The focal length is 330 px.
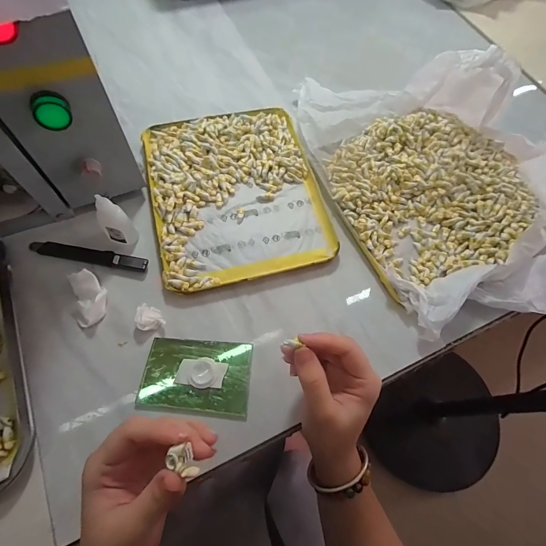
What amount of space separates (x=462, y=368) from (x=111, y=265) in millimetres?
1089

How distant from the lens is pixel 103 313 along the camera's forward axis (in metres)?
0.35

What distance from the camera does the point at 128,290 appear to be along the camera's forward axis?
1.192 ft

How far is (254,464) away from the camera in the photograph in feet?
1.47

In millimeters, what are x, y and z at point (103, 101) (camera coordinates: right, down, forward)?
(-152, -154, 298)

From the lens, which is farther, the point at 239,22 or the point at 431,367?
the point at 431,367

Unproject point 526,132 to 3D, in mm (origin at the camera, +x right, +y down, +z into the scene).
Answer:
(384, -213, 503)

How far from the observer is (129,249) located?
1.251ft

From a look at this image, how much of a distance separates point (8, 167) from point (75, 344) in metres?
0.18

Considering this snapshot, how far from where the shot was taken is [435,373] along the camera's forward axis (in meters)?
1.10

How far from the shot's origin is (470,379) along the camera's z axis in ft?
3.39

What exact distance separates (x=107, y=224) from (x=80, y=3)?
0.46 metres

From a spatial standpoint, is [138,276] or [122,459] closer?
[122,459]

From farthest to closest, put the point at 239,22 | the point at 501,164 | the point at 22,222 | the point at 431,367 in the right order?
the point at 431,367 > the point at 239,22 > the point at 501,164 > the point at 22,222

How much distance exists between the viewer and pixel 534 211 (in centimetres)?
40.9

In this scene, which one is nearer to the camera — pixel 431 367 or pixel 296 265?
pixel 296 265

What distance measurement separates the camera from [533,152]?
43.6 centimetres

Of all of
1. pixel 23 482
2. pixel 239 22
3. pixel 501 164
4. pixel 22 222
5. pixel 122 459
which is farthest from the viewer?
pixel 239 22

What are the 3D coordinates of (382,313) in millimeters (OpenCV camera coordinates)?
(121, 44, 367)

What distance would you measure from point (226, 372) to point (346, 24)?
2.134 ft

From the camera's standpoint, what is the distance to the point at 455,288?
1.182 ft

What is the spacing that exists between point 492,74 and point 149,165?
1.415 ft

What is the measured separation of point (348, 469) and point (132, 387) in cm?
21.3
